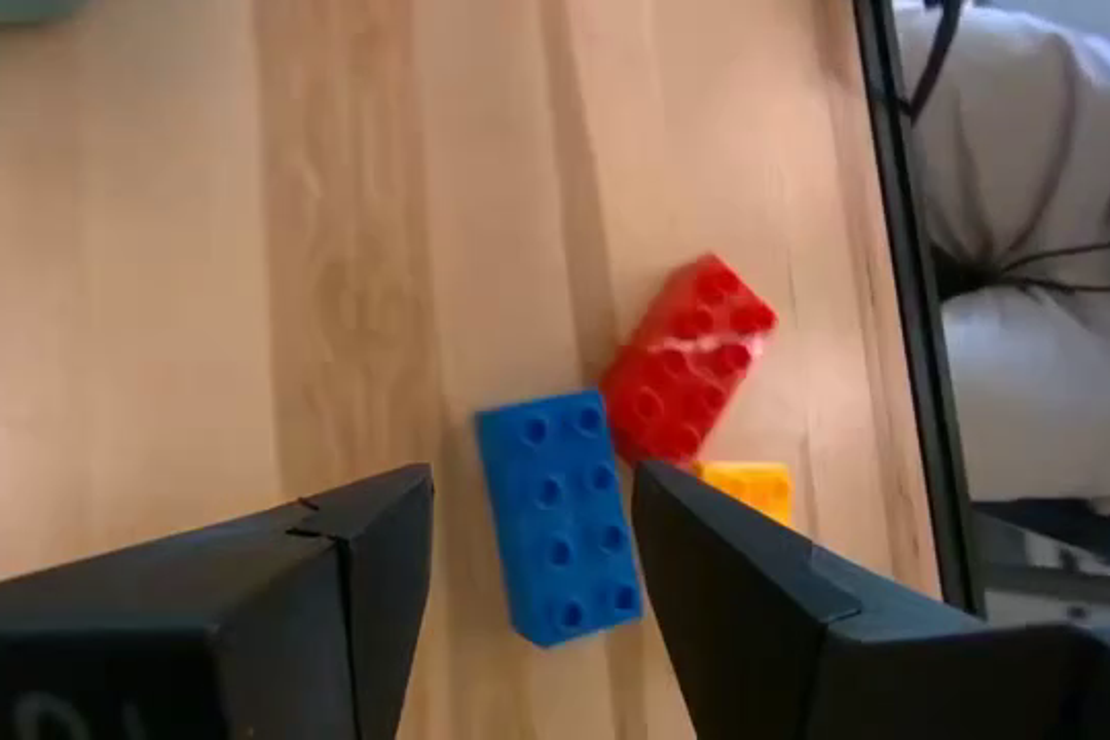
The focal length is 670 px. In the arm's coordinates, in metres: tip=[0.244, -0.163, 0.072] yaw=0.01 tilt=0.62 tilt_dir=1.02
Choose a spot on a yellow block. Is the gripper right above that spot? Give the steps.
Yellow block: at (751, 482)
Spot straight below the gripper: (410, 490)
Offset right in the picture ≈ 0.095 m
Offset up in the picture ≈ 0.003 m
Picture right, in the arm's axes = (cos(yaw), sin(yaw)) = (cos(0.01), sin(0.01)) = (1.000, 0.010)
Picture up, in the arm's axes = (-sin(yaw), cos(yaw)) = (-0.010, 1.000)
Move = offset right × picture right + offset up × picture up = 0.095 × (1.000, 0.010) + 0.003 × (-0.010, 1.000) = (0.095, 0.004) m
Goal = tip + move = (0.244, -0.163) + (0.095, 0.004) = (0.339, -0.159) m
Distance to move = √(0.095² + 0.004²) = 0.095 m
Lined up (within 0.02 m)? 0.095 ≥ 0.02, so no
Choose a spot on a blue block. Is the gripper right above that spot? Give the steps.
Blue block: at (545, 445)
Spot straight below the gripper: (410, 490)
Offset right in the picture ≈ 0.030 m
Offset up in the picture ≈ 0.012 m
Picture right, in the arm's axes = (cos(yaw), sin(yaw)) = (cos(0.01), sin(0.01)) = (1.000, 0.010)
Picture up, in the arm's axes = (-sin(yaw), cos(yaw)) = (-0.010, 1.000)
Move = offset right × picture right + offset up × picture up = 0.030 × (1.000, 0.010) + 0.012 × (-0.010, 1.000) = (0.030, 0.012) m
Goal = tip + move = (0.244, -0.163) + (0.030, 0.012) = (0.274, -0.151) m
Distance to move = √(0.030² + 0.012²) = 0.032 m
Lined up (within 0.02 m)? 0.032 ≥ 0.02, so no
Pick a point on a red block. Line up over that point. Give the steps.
Red block: at (683, 360)
Spot straight below the gripper: (410, 490)
Offset right in the picture ≈ 0.074 m
Offset up in the picture ≈ 0.037 m
Picture right, in the arm's axes = (cos(yaw), sin(yaw)) = (cos(0.01), sin(0.01)) = (1.000, 0.010)
Picture up, in the arm's axes = (-sin(yaw), cos(yaw)) = (-0.010, 1.000)
Move = offset right × picture right + offset up × picture up = 0.074 × (1.000, 0.010) + 0.037 × (-0.010, 1.000) = (0.074, 0.038) m
Goal = tip + move = (0.244, -0.163) + (0.074, 0.038) = (0.318, -0.125) m
Distance to move = √(0.074² + 0.038²) = 0.083 m
Lined up already (within 0.02 m)? 0.083 ≥ 0.02, so no
